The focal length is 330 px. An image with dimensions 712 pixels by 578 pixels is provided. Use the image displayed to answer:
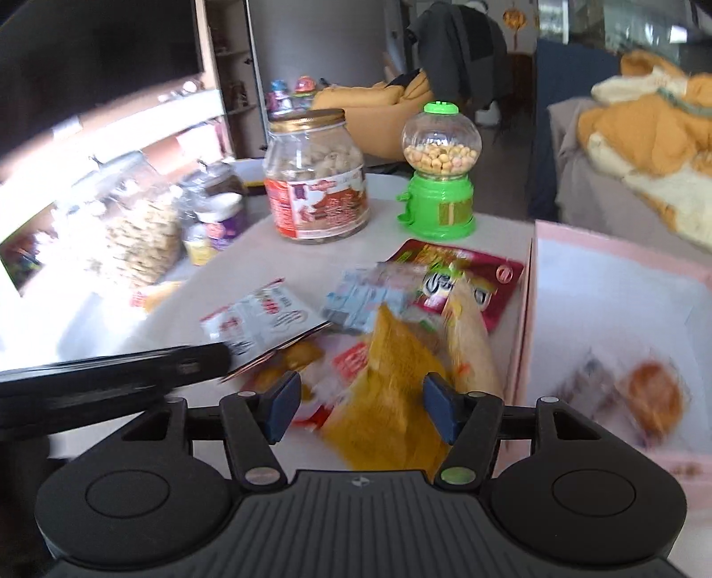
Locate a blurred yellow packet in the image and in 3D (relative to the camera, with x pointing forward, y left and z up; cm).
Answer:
[387, 382], at (15.3, -1.2, -3.8)

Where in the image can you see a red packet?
[460, 267]

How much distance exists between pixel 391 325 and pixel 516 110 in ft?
9.581

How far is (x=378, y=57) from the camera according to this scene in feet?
12.054

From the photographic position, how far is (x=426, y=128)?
0.311 m

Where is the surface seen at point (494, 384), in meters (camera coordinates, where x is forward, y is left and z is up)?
(0.174, -0.076, -0.047)

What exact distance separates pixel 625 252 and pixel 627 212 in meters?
0.558

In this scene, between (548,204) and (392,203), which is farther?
(548,204)

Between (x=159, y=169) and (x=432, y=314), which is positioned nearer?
(x=432, y=314)

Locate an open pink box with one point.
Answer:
(523, 329)

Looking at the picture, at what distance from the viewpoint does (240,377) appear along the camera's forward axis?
0.230 meters

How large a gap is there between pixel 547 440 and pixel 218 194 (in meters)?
0.684

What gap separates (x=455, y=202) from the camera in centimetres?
34.2

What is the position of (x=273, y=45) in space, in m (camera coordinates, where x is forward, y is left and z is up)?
(2.280, 0.801, 2.332)

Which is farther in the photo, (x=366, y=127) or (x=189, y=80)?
(x=189, y=80)

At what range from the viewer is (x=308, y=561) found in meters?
0.036

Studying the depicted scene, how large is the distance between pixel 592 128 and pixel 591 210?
304 millimetres

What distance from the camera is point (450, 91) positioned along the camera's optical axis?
1.108m

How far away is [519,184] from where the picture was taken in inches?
71.07

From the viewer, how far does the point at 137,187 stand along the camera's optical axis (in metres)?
0.520
